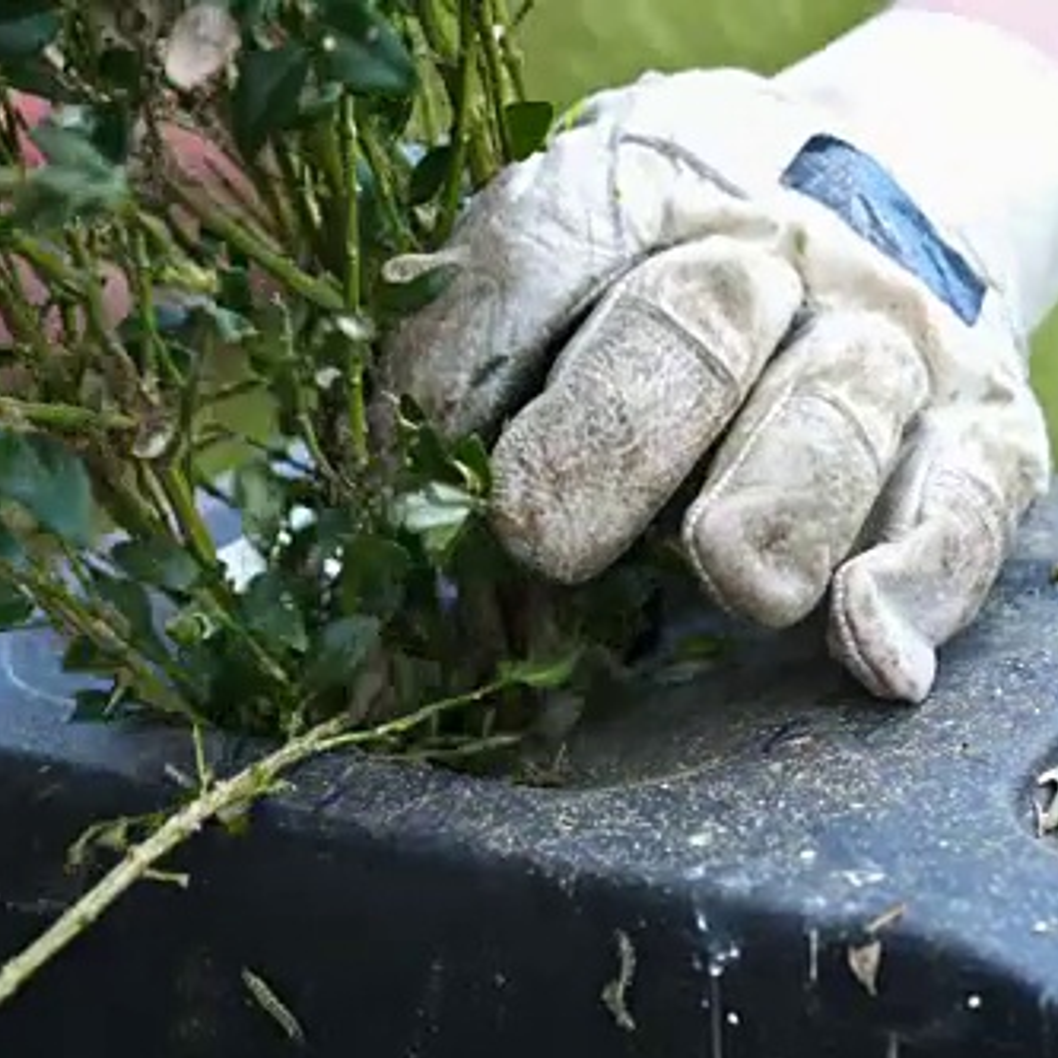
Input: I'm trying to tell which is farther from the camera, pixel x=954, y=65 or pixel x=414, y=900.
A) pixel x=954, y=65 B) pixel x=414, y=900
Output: A)
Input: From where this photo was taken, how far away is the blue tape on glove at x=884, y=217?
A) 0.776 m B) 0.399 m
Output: A)
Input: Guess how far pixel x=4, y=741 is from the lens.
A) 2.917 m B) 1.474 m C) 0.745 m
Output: C)
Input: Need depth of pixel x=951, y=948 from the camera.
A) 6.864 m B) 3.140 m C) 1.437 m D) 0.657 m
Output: D)
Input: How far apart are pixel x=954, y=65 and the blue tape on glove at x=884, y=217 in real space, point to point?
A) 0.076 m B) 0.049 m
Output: A)
